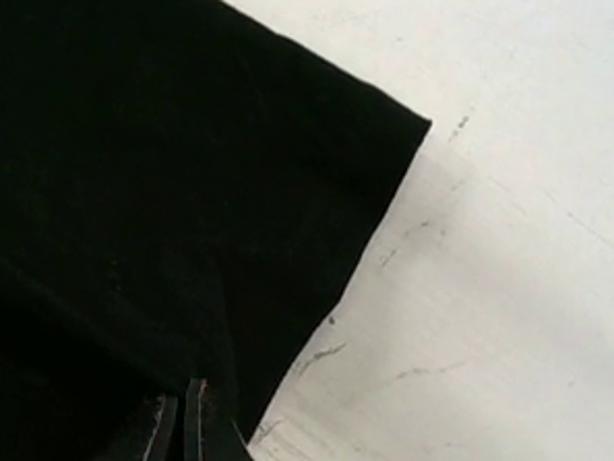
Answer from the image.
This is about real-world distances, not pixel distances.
<question>I want to know how far the spot at 466,168 is from the spot at 187,176.</question>
<answer>0.081 metres</answer>
<question>please estimate depth for the spot at 598,263</question>
<answer>0.241 metres</answer>
<question>How far from the camera would you say the spot at 21,38 is?</question>
<answer>0.227 metres</answer>
<question>Does the spot at 474,441 lie beyond 0.34 metres of the camera?</question>
<answer>no</answer>
<question>What is the distance between the camera and the spot at 110,191?</question>
<answer>0.216 metres</answer>
